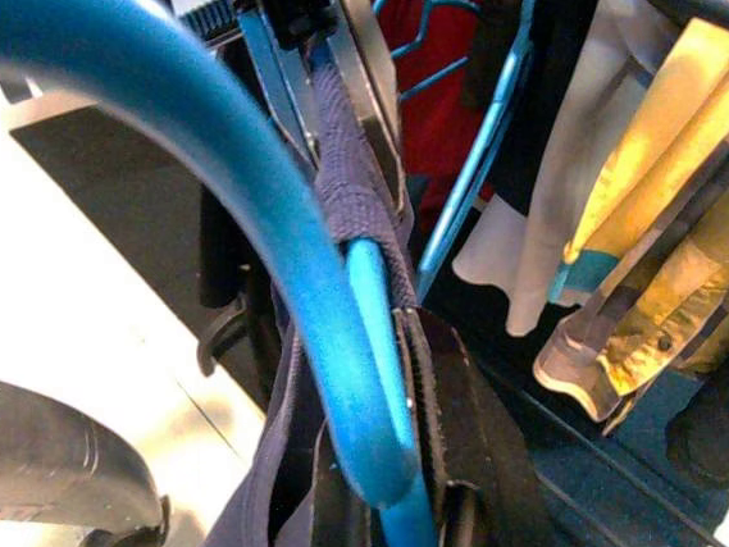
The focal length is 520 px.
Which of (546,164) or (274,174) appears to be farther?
(546,164)

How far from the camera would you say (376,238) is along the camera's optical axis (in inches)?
3.67

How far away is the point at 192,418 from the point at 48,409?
0.468 meters

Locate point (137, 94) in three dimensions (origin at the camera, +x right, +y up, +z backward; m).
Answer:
(-0.027, 0.021, -0.060)

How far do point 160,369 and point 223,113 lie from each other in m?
0.918

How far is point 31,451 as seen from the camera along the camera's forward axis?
1.267 ft

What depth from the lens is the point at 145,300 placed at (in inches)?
37.83

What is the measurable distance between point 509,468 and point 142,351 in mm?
938

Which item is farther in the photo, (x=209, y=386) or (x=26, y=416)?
(x=209, y=386)

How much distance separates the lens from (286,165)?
2.45 inches

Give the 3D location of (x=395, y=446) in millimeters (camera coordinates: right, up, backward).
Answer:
(4, -20, -61)

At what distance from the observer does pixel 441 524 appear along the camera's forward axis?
0.209 ft

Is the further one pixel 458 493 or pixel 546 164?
pixel 546 164

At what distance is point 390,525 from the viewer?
64 millimetres

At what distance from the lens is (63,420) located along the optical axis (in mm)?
418

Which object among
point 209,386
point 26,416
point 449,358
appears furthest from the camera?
point 209,386

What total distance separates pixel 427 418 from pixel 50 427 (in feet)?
1.412

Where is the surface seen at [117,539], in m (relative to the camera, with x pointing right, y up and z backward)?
(-0.258, -0.278, -0.542)

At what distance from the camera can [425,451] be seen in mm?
68

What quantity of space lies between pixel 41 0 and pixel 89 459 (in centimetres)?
46.2

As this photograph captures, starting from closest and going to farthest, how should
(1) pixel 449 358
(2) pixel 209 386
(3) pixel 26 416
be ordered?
(1) pixel 449 358 < (3) pixel 26 416 < (2) pixel 209 386

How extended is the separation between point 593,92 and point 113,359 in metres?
0.840

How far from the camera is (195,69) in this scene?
6.1 cm
